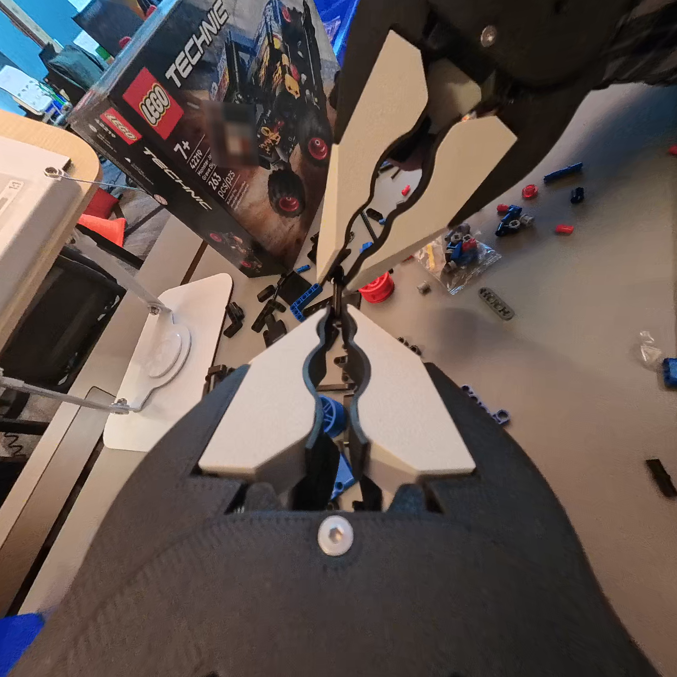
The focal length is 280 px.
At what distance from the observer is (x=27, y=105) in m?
3.06

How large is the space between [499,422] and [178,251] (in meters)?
0.52

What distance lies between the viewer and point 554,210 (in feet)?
0.71

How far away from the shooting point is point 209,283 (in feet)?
1.27

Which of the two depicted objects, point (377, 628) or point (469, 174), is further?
point (469, 174)

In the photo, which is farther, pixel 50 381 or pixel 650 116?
pixel 50 381

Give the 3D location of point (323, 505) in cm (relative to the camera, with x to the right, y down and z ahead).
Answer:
(-1.0, 11.7, 19.9)

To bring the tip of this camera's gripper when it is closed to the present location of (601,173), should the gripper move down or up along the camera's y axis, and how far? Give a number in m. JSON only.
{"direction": "up", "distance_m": 0.107}

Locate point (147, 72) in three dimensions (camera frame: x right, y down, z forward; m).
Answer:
(-0.127, -0.177, 0.189)

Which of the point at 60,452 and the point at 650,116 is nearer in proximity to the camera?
the point at 650,116

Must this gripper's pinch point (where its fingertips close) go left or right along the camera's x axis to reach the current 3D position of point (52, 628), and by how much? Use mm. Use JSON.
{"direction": "left", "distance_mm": 43}

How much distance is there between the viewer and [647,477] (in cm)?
14.1

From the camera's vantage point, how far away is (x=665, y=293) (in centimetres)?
16.6

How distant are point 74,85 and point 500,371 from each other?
3.99 metres

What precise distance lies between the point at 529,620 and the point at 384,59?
0.531 ft

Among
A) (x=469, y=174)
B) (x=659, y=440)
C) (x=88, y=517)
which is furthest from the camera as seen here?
(x=88, y=517)

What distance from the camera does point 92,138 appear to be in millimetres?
212

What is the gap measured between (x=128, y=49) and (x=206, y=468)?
0.31 m

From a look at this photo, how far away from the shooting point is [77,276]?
3.515 feet

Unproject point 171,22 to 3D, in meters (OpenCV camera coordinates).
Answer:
(-0.115, -0.219, 0.196)

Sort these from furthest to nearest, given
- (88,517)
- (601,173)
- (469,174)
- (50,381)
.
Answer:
(50,381) > (88,517) > (601,173) > (469,174)

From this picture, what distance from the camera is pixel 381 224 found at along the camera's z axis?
0.29 meters

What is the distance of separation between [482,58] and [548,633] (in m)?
0.16

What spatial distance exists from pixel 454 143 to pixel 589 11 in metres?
0.05

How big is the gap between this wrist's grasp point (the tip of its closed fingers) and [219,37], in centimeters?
25.2

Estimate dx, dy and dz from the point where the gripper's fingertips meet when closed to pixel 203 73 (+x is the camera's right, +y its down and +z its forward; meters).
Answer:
(-0.104, -0.188, 0.066)

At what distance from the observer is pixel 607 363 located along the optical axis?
165 mm
